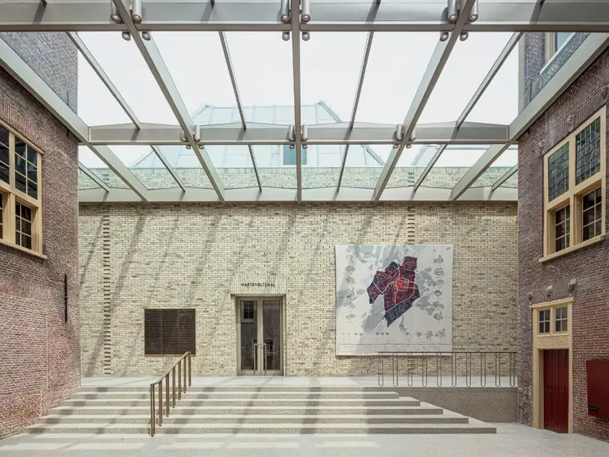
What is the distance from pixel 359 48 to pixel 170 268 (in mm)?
9393

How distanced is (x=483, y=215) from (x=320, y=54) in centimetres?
900

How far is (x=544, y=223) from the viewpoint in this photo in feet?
39.4

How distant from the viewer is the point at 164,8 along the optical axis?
8.52 meters

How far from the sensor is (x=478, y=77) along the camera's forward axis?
10.5 metres

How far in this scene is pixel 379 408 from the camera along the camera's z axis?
1190 centimetres

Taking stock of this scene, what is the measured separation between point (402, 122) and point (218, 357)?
7.99m

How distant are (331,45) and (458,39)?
1763 millimetres

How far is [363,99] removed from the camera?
11.4m

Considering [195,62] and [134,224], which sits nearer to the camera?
[195,62]

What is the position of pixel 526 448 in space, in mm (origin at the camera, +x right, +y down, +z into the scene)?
(3103, 3083, 9467)

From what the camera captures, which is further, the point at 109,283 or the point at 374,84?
the point at 109,283

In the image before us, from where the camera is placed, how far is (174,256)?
17.3 m

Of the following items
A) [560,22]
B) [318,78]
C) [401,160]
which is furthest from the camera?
[401,160]

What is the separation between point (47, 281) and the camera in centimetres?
1167

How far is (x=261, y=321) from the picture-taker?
17.3m

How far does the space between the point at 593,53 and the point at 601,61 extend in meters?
0.18

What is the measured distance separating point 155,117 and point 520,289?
25.3ft

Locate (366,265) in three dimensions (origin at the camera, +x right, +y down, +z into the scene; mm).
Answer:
(1561, 932, 17156)

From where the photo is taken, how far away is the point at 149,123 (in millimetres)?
12626

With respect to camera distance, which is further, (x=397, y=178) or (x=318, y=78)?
(x=397, y=178)

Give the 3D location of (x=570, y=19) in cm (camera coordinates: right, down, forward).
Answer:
(341, -268, 866)

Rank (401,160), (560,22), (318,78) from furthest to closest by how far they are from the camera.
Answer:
(401,160), (318,78), (560,22)
